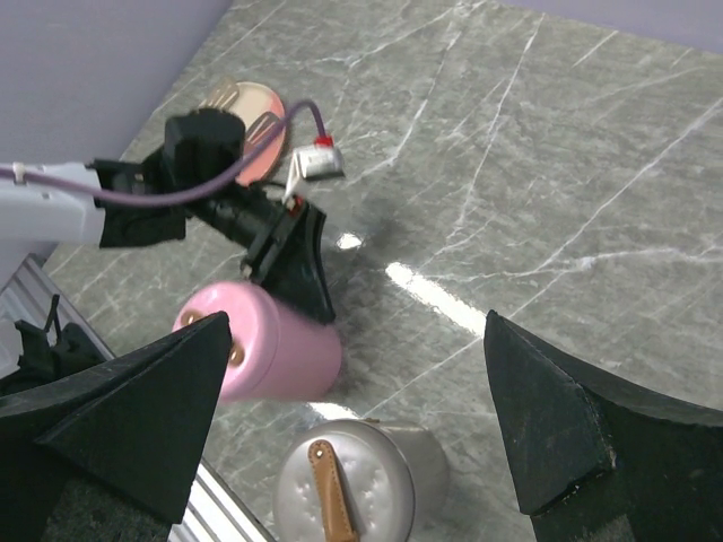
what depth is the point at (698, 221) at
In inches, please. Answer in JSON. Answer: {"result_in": 16.9}
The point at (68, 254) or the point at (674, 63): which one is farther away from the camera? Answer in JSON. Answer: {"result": "point at (68, 254)"}
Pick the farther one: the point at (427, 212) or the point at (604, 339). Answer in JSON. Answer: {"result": "point at (427, 212)"}
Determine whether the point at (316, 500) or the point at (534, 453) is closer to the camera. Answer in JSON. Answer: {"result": "point at (534, 453)"}
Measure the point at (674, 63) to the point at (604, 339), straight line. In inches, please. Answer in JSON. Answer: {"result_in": 12.5}
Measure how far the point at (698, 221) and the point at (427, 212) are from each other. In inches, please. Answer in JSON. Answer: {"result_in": 10.8}
